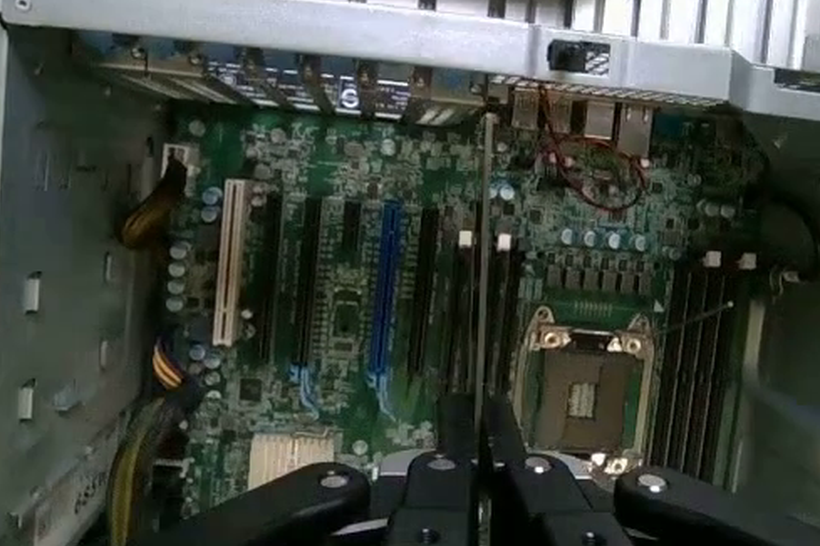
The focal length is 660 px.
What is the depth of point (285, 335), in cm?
35.3
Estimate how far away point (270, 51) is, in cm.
20.1
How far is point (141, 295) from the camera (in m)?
0.337
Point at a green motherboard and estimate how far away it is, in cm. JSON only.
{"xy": [356, 233], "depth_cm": 34.7}
